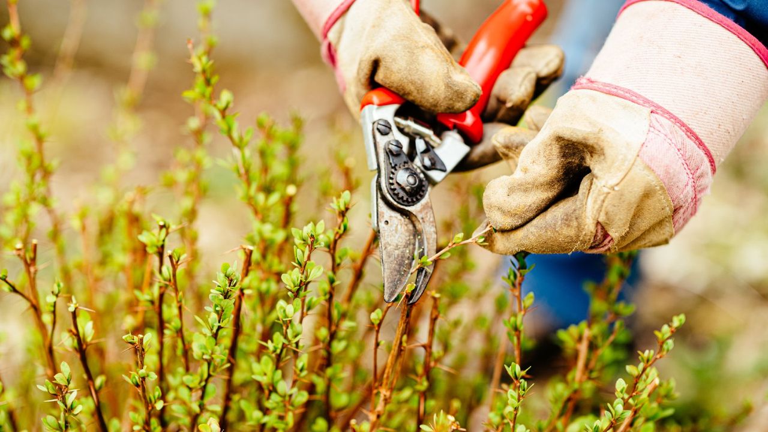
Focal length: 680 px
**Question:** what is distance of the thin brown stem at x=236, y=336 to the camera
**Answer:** 16.6 in

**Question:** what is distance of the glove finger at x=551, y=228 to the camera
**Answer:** 15.4 in

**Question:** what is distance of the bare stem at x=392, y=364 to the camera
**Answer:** 15.4 in

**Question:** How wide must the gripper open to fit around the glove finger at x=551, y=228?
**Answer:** 1.0 in

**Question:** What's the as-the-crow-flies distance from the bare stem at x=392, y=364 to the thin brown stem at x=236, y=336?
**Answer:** 4.0 in

